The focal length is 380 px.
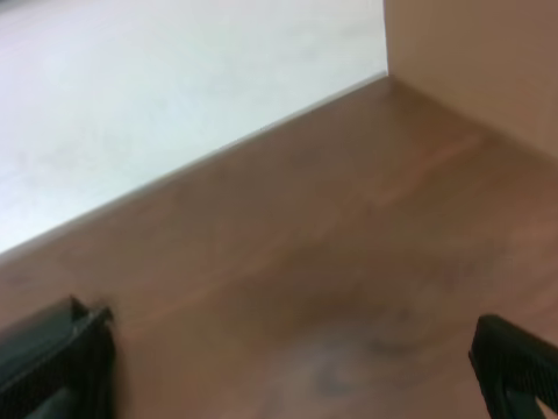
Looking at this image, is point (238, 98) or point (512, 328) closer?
point (512, 328)

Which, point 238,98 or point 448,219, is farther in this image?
point 238,98

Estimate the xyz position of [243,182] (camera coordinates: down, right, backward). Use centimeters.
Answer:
(-5.4, -6.9, -74.4)

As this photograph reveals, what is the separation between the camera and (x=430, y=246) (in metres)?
0.520

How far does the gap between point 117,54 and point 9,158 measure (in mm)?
263

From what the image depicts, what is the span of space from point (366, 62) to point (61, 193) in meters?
0.692

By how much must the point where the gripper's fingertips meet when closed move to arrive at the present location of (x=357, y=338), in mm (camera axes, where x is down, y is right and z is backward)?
(122, 94, -364)

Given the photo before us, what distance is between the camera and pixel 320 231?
1.961ft

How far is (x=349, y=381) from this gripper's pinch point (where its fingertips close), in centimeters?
37.6

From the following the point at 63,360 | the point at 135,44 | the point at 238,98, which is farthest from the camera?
the point at 238,98

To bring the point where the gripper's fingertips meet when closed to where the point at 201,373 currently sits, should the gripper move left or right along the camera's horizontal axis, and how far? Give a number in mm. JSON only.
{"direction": "left", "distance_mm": 101}

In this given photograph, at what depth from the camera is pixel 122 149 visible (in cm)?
73.0

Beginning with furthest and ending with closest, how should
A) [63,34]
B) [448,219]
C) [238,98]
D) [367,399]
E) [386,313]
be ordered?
[238,98], [63,34], [448,219], [386,313], [367,399]

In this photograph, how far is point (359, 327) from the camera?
0.467 m

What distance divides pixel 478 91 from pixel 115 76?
630 millimetres

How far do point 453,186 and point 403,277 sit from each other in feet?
0.612

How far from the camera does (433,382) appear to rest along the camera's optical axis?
1.311 feet

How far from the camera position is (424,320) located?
45.0 centimetres

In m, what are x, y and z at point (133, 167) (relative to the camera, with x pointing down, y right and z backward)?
(-0.085, -0.290, -0.759)

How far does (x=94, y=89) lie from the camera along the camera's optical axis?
2.139 ft

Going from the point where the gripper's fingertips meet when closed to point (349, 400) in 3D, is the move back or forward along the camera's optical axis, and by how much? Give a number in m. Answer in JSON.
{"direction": "forward", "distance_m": 0.316}

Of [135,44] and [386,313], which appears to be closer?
[386,313]

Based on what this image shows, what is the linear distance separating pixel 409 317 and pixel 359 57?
593 mm

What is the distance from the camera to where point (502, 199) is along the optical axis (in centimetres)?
54.1

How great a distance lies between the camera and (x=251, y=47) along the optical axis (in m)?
0.717

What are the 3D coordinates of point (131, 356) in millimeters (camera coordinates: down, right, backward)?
(206, -206, -533)

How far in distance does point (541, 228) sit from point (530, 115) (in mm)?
193
